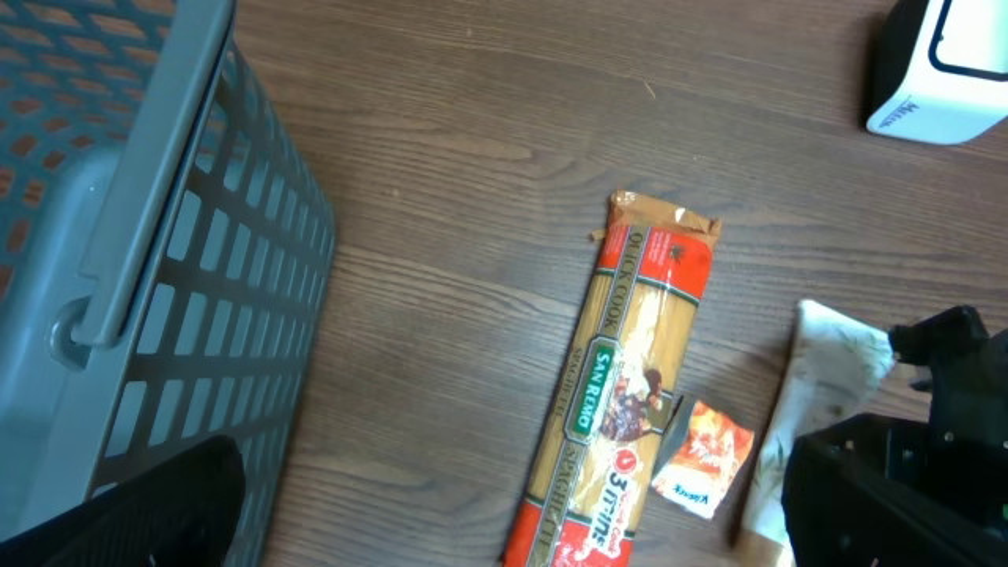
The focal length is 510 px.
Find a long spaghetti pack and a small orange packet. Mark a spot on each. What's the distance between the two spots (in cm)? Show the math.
Long spaghetti pack: pixel (610, 411), depth ≈ 37.1 cm
Small orange packet: pixel (704, 449), depth ≈ 37.1 cm
Offset in the image plane ≈ 7.5 cm
Depth offset = 37.1 - 37.1 = 0.0 cm
Distance = √(offset in the image plane² + depth offset²) = √(7.5² + 0.0²) = 7.5 cm
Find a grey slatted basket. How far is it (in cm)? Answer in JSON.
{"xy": [169, 227], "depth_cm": 16.3}
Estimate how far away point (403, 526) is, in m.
0.39
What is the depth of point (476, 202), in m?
0.43
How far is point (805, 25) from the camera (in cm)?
46.6
